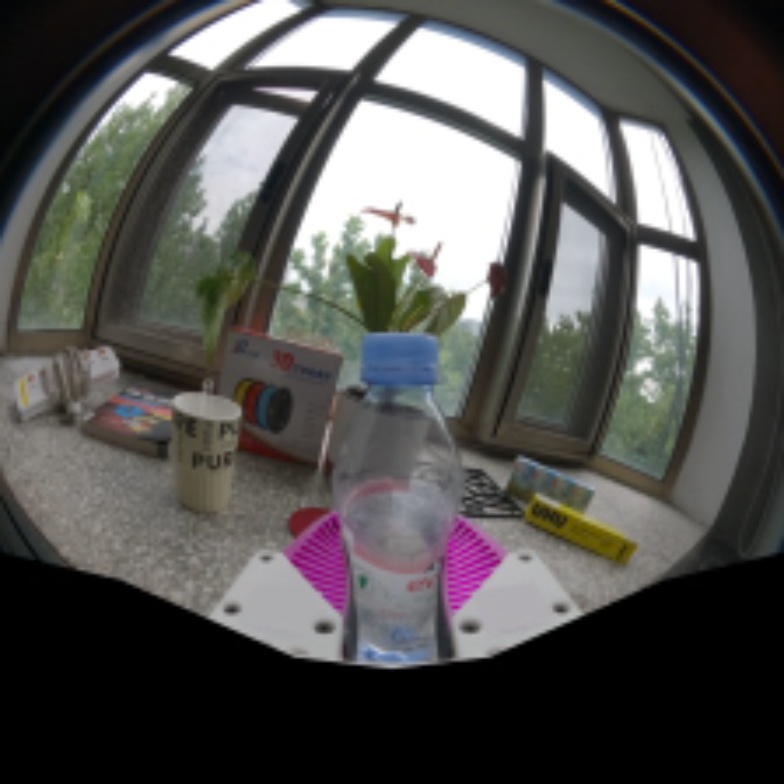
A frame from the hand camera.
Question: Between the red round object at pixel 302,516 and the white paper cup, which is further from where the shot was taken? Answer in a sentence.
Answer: Depth comparison of the white paper cup and the red round object at pixel 302,516: the farther is the red round object.

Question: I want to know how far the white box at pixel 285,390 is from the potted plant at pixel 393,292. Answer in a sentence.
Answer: In the real scene, the white box at pixel 285,390 and the potted plant at pixel 393,292 are separated by 24.3 centimetres, point to point.

